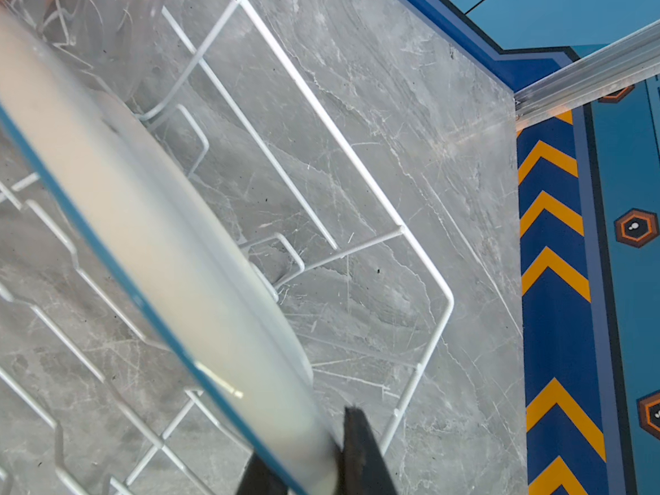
the point at (53, 393) vs the point at (537, 482) nearer: the point at (53, 393)
the point at (161, 328) vs the point at (519, 156) nearer: the point at (161, 328)
the point at (648, 103) vs the point at (77, 278) nearer: the point at (77, 278)
the point at (628, 362) depth estimate: 45.8 centimeters
the point at (161, 328) to the point at (648, 103) straight line: 64.7 centimeters
